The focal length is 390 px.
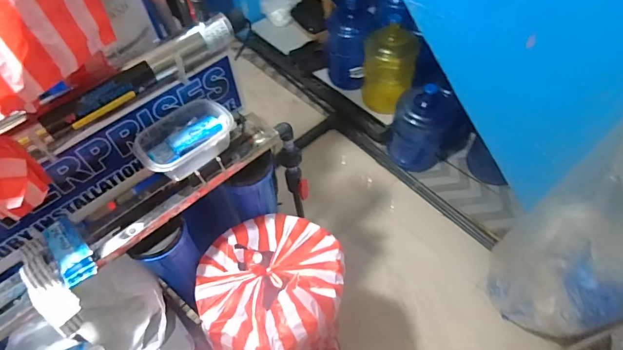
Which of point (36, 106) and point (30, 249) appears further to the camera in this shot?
point (30, 249)

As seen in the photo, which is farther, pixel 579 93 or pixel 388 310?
pixel 388 310

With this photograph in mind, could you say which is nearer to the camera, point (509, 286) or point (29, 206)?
point (29, 206)

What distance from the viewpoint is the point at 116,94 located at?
63.8 centimetres

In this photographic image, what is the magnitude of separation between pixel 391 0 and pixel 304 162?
94.0cm

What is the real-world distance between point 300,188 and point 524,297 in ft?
3.094

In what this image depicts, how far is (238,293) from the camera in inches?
32.76

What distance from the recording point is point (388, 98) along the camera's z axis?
6.753ft

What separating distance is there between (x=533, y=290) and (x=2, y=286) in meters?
1.482

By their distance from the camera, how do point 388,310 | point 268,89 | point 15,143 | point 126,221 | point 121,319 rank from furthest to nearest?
point 268,89, point 388,310, point 121,319, point 126,221, point 15,143

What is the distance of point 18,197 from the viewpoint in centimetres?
54.8

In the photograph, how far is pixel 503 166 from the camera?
1.447m

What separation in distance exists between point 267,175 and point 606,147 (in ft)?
2.958

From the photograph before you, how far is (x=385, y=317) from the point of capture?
1647mm

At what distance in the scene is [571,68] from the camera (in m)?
1.095

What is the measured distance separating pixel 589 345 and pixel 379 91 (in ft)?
4.562

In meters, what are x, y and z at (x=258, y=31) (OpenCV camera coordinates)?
(-0.317, -0.854, 2.301)

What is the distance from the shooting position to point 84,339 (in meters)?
0.815

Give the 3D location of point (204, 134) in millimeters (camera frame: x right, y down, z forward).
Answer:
(-203, -77, 733)

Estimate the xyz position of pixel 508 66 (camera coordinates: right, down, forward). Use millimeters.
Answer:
(632, -348, 1243)

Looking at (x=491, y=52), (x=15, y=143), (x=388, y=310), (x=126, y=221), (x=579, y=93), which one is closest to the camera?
(x=15, y=143)

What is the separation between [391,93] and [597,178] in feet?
3.729

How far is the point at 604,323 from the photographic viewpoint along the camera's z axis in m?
1.140
